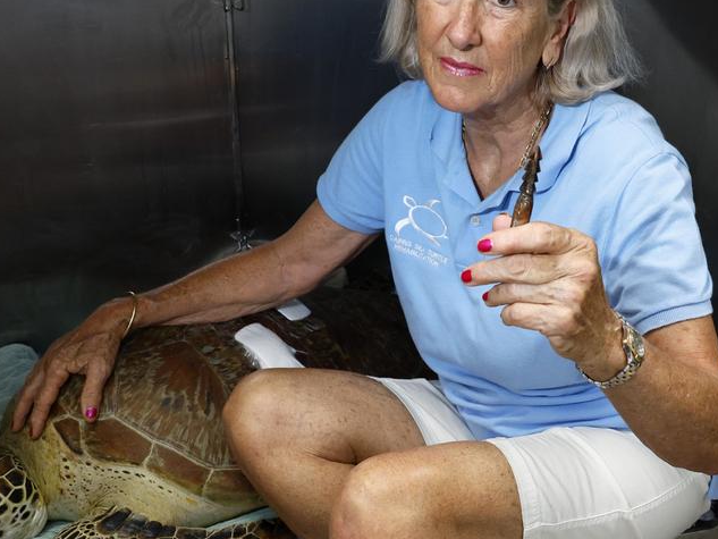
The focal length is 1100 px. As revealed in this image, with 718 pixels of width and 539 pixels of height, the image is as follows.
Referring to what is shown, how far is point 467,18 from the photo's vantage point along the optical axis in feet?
3.52

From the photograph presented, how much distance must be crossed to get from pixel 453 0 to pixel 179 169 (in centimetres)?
74

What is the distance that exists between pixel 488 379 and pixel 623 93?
26.4 inches

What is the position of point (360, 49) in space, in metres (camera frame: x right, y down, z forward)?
(0.00, -0.35, 1.73)

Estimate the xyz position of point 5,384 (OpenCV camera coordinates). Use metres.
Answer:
(-0.48, 0.16, 1.55)

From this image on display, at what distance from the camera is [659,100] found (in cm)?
156

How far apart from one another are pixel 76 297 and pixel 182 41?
428 mm

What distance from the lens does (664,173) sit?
107 cm

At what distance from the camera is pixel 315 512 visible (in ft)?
3.76

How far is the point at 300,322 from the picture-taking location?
1.47 meters

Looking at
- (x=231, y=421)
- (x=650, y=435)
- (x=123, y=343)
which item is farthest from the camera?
(x=123, y=343)

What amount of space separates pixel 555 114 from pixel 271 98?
690 mm

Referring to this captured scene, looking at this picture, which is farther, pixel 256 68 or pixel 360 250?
pixel 256 68

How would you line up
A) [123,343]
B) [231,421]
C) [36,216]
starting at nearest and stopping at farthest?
[231,421] → [123,343] → [36,216]

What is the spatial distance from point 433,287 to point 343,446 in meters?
0.20

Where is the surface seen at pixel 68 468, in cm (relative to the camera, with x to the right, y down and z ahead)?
(-35, 24, 135)

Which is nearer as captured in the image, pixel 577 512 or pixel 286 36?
pixel 577 512

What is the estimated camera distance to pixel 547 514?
1.04 meters

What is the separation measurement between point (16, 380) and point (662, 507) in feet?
3.00

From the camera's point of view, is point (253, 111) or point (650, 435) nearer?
point (650, 435)

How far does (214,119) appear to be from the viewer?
1727 mm

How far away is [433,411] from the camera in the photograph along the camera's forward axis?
4.09 feet

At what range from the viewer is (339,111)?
1.77 meters
